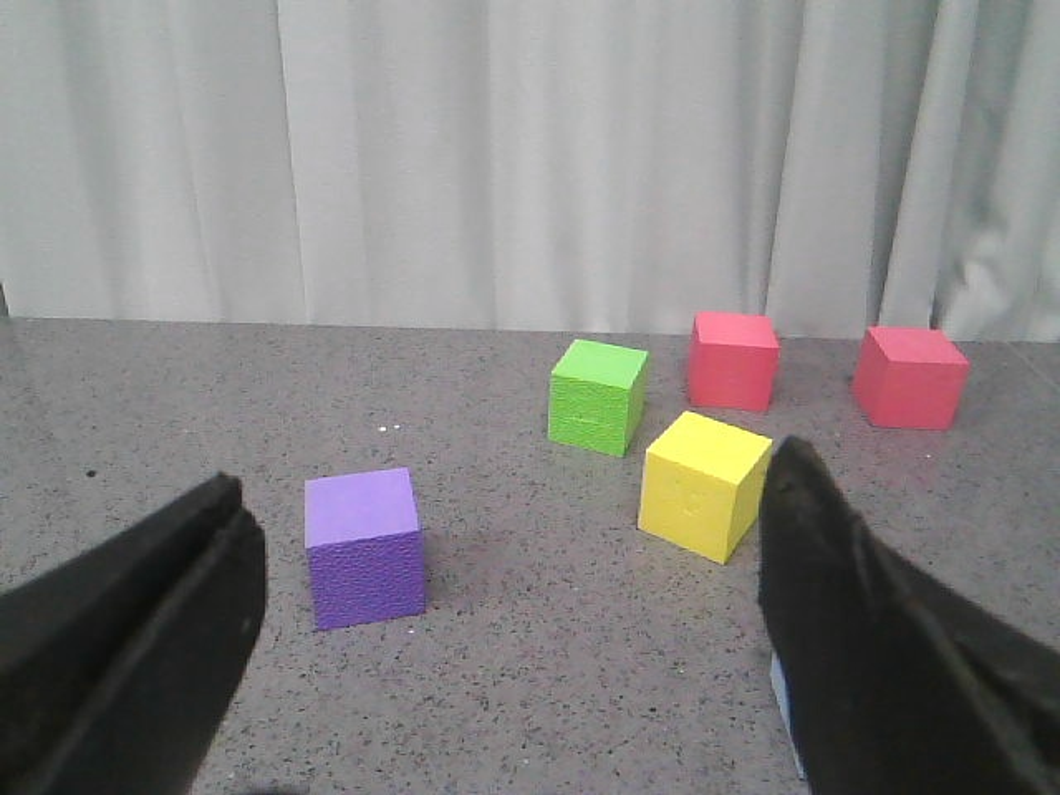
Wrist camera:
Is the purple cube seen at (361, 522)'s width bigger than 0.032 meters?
Yes
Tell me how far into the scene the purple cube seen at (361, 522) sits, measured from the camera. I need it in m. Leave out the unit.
0.442
